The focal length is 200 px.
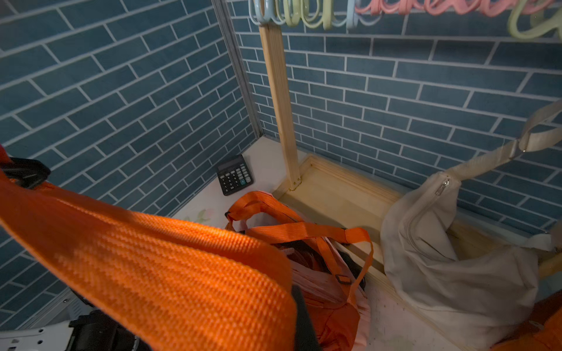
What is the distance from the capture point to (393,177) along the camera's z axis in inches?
25.71

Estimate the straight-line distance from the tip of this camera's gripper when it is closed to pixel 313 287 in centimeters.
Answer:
29.3

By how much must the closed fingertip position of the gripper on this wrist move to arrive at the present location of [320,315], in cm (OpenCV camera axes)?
(5.4, 13.3, 19.6)

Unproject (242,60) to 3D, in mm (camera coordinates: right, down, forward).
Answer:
(-155, -425, 744)

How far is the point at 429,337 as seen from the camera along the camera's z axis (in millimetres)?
396

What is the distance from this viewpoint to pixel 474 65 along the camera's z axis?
374mm

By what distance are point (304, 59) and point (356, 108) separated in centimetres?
20.5

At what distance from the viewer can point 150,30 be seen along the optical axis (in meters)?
0.53

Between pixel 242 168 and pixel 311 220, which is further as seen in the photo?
pixel 242 168

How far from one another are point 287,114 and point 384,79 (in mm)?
251

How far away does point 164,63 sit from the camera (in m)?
0.58

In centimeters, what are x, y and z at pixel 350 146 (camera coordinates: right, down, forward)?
(23.2, -11.5, 68.3)

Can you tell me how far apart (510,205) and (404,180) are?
23.5 cm

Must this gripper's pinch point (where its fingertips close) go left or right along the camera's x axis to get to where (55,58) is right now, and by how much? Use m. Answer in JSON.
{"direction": "left", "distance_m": 0.494}

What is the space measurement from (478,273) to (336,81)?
503mm

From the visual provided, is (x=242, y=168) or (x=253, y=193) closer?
(x=253, y=193)

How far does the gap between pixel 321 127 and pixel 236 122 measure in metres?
0.38

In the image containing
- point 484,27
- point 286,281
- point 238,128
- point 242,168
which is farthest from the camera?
point 238,128

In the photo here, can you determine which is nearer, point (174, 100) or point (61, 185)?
point (61, 185)

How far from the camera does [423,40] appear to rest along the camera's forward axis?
1.291 ft

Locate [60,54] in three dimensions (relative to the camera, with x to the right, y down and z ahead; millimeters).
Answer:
(-486, -259, 430)

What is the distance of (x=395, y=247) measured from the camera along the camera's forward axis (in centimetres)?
46.9

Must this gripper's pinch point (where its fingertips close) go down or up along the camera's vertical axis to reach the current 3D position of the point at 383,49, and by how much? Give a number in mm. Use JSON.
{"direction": "up", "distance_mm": 329}

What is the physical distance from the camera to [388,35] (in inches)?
16.68

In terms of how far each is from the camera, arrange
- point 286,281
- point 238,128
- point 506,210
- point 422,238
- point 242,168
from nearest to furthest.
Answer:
point 286,281 < point 422,238 < point 506,210 < point 242,168 < point 238,128

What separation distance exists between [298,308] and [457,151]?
59.8 centimetres

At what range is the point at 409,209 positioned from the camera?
471 millimetres
